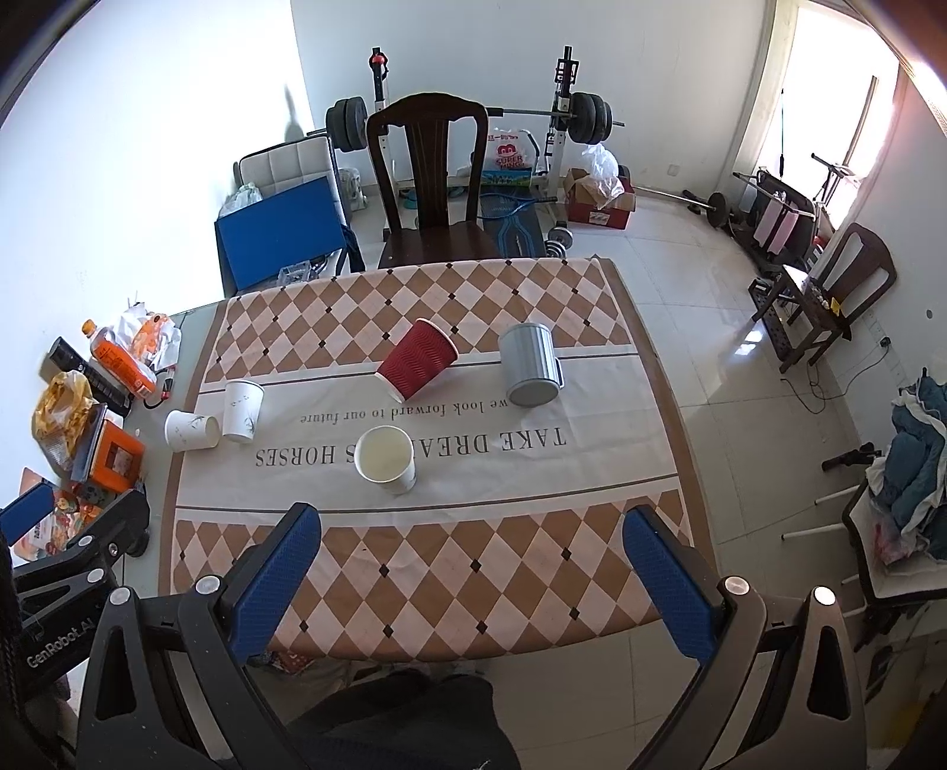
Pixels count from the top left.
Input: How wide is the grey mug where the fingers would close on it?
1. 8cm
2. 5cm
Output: 1
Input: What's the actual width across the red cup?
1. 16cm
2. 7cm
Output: 2
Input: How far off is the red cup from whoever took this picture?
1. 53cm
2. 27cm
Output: 1
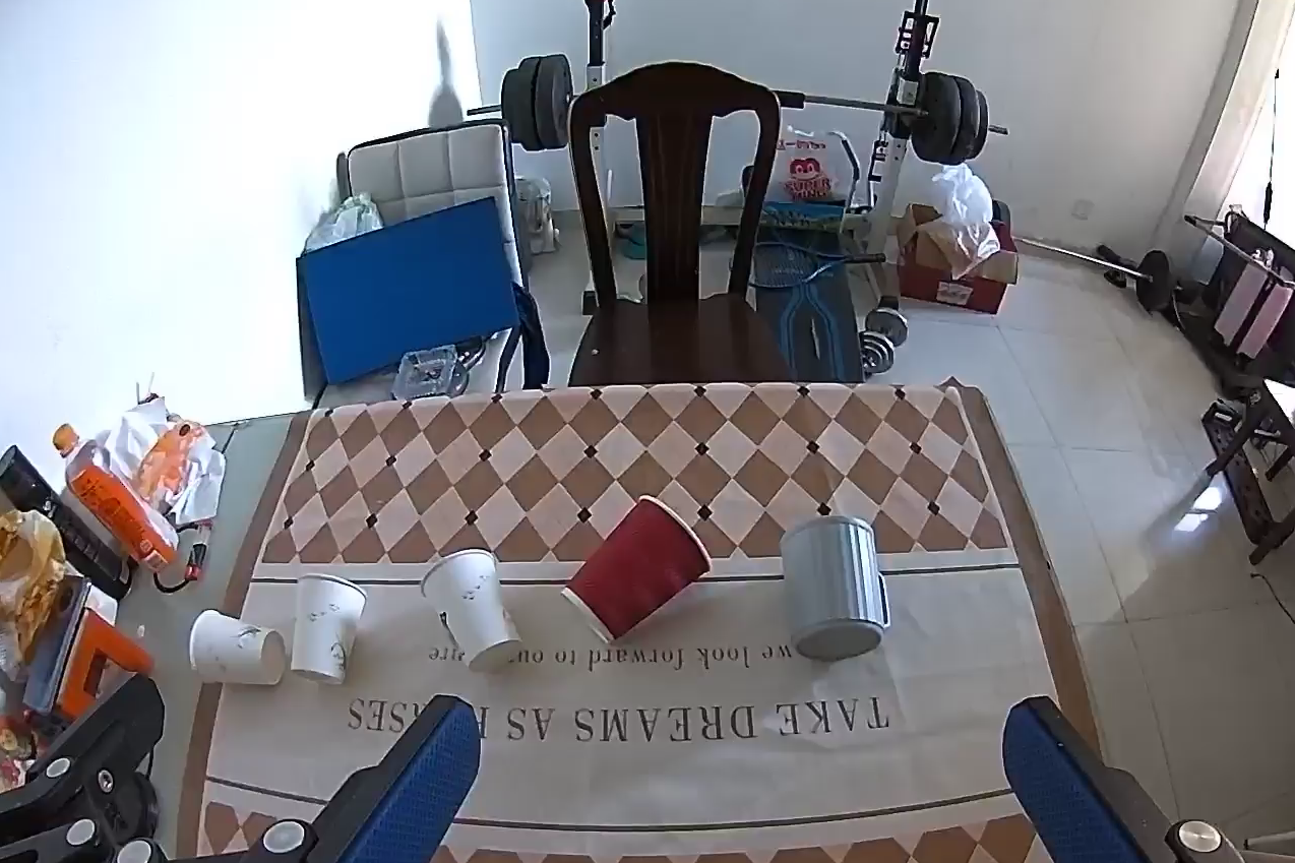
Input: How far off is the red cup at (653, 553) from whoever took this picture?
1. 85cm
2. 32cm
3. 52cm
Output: 3
